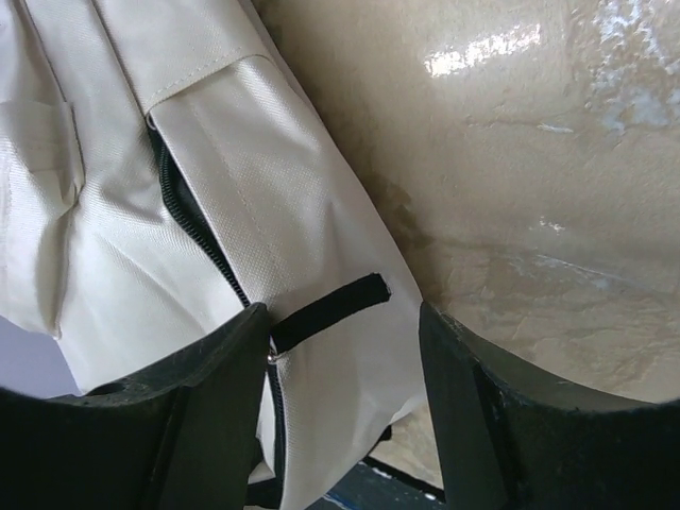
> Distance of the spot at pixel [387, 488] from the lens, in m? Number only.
0.33
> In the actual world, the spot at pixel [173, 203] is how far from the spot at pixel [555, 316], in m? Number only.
0.17
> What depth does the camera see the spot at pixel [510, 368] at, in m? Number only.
0.09
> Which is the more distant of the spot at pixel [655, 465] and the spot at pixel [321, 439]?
spot at pixel [321, 439]
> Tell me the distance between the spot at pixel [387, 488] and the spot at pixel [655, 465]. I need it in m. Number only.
0.33
